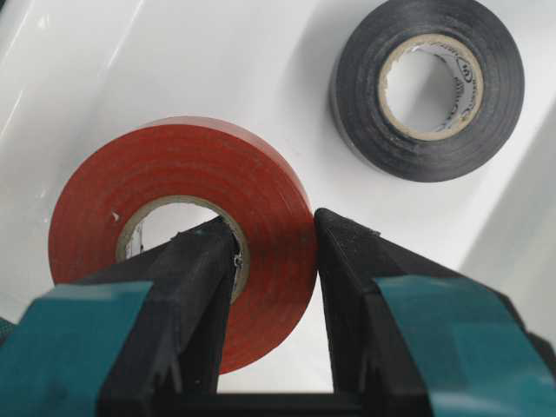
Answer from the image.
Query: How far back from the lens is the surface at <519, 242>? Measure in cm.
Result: 21.8 centimetres
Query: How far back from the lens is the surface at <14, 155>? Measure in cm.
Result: 19.5 centimetres
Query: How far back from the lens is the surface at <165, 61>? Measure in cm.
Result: 21.0 centimetres
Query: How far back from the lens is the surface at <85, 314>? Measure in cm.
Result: 9.3 centimetres
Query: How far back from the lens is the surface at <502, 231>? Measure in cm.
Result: 21.9 centimetres
